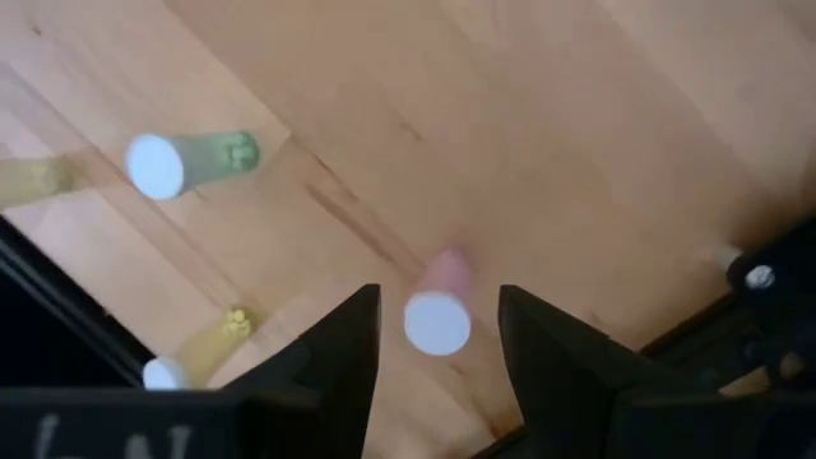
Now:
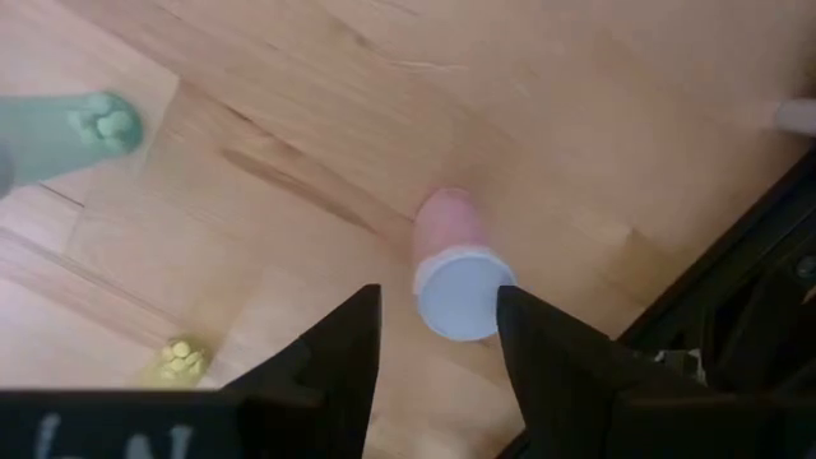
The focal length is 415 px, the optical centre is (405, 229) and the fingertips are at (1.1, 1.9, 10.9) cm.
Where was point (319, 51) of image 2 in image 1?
[387, 137]
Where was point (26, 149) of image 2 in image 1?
[196, 165]
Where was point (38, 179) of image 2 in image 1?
[196, 184]
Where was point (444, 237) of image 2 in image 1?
[440, 283]
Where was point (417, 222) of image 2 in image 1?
[428, 267]
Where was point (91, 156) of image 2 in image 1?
[224, 171]
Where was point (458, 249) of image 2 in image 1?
[441, 293]
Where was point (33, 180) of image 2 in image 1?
[194, 185]
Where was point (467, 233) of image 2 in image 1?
[455, 284]
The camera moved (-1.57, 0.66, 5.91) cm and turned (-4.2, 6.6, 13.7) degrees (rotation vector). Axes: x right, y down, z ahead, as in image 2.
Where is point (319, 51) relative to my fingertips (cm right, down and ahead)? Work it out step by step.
In image 1: (387, 137)
Lens distortion: small
Corrected for the turn = (387, 137) rotated by (4.2, -6.6, -13.7) degrees = (312, 116)
Parallax in y = 116 - 51 = 65 px
Pixels from centre = 116 - 229 = -113 px
Depth = (focal length · move down - pixels from centre · move ahead) / parallax = (415 · 0.66 - (-113) · 5.91) / 65 = (273.9 - (-667.83)) / 65 = 941.73 / 65 = 14.5 cm
Right of the camera = (x - centre x) · depth / focal length = (319 - 405) · 14.5 / 415 = -3.0 cm
Down from the camera = (y - centre y) · depth / focal length = (51 - 229) · 14.5 / 415 = -6.2 cm
From the fingertips = (right, down, depth) - fingertips = (-3.0, -6.2, 14.5) - (1.1, 1.9, 10.9) = (-4.1, -8.1, 3.6) cm
Between the fingers? no
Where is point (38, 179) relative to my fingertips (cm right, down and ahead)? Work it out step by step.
In image 1: (196, 184)
Lens distortion: small
Corrected for the turn = (196, 184) rotated by (4.2, -6.6, -13.7) degrees = (122, 210)
Parallax in x = 122 - 38 = 84 px
Pixels from centre = 122 - 405 = -283 px
Depth = (focal length · move right - pixels from centre · move ahead) / parallax = (415 · (-1.57) - (-283) · 5.91) / 84 = (-651.55 - (-1672.53)) / 84 = 1020.98 / 84 = 12.2 cm
Right of the camera = (x - centre x) · depth / focal length = (38 - 405) · 12.2 / 415 = -10.8 cm
Down from the camera = (y - centre y) · depth / focal length = (179 - 229) · 12.2 / 415 = -1.5 cm
From the fingertips = (right, down, depth) - fingertips = (-10.8, -1.5, 12.2) - (1.1, 1.9, 10.9) = (-11.9, -3.4, 1.3) cm
Between the fingers? no
